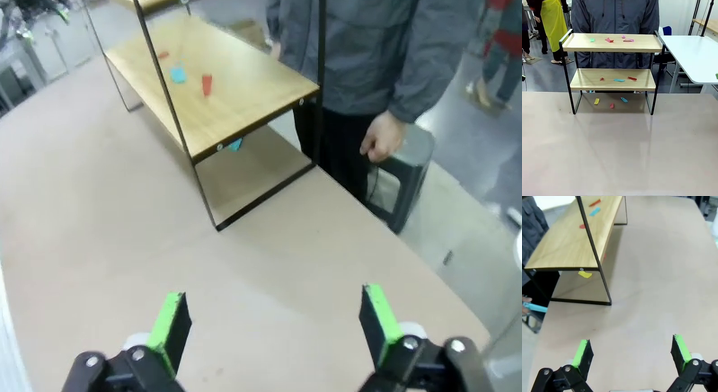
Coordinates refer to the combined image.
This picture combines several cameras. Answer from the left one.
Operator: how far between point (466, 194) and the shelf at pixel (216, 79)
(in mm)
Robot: Approximately 1516 millimetres.
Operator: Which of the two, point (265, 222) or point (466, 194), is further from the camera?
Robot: Looks like point (466, 194).
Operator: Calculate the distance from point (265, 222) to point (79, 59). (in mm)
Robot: It's about 3101 millimetres.
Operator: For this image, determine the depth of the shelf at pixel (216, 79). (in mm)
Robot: 447 millimetres from the camera.
